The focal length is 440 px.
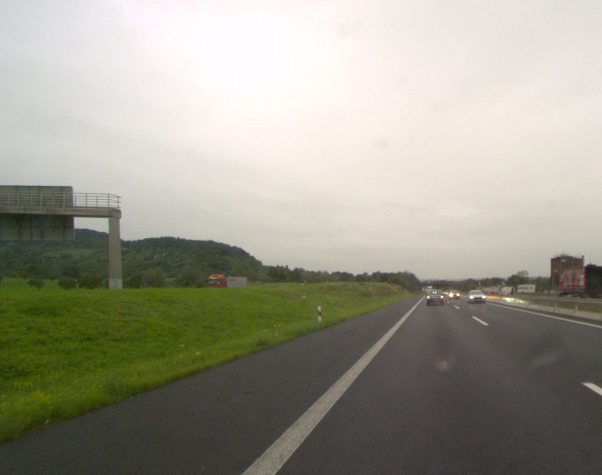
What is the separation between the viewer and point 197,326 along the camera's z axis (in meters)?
19.2

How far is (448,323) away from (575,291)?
1230 inches

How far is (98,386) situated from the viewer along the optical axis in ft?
30.6

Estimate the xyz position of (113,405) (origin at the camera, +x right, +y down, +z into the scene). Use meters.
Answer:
(-2.75, 2.68, 7.68)

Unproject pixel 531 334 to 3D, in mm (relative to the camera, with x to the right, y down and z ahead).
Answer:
(7916, 3267, 13333)

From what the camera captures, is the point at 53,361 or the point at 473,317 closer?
the point at 53,361

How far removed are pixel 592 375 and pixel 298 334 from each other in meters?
11.5

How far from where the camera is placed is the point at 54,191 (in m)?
39.8

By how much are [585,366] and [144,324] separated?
1500cm

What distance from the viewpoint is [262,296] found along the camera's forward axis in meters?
35.0

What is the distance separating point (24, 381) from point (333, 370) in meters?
6.39

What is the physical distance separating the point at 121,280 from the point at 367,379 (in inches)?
1281

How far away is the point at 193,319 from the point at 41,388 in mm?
10076

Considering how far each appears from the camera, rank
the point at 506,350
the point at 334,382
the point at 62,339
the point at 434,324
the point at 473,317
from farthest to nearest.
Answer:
the point at 473,317
the point at 434,324
the point at 62,339
the point at 506,350
the point at 334,382

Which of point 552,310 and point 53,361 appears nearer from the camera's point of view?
point 53,361

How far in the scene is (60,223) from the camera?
3916 centimetres

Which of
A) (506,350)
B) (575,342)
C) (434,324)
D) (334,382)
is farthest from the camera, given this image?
(434,324)

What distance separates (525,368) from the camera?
777 centimetres

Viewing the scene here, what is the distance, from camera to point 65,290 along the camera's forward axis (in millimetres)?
22129

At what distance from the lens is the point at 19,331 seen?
14.2m

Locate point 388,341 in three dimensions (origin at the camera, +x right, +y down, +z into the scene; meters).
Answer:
(2.87, 3.37, 13.73)

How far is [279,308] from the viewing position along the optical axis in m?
29.5

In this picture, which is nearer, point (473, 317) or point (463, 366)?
point (463, 366)
